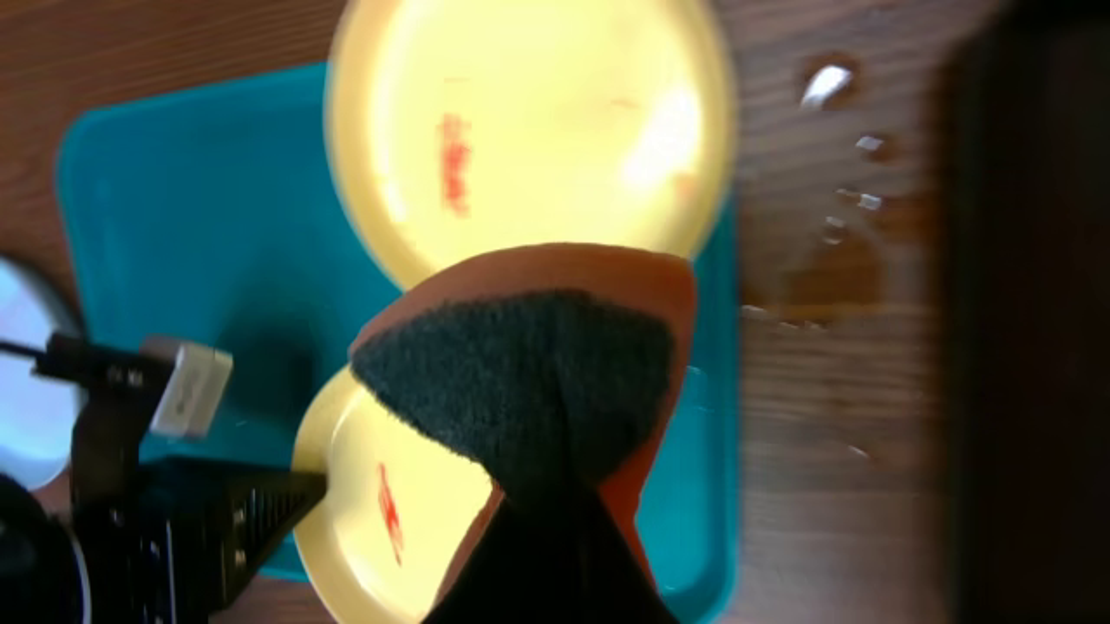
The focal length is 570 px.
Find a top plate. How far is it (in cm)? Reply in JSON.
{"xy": [533, 120], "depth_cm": 26.0}
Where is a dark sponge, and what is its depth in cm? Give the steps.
Position in the image: (526, 375)
Edges: (446, 305), (635, 447)
Apparent size = sqrt((635 - 446)**2 + (447 - 305)**2) = 236 px
Physical size ~ 3.6 cm
Distance from the camera = focal length * physical size / apparent size = 570 * 3.6 / 236 = 8.7 cm
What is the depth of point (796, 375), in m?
0.255
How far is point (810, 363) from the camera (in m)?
0.252
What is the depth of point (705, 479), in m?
0.275
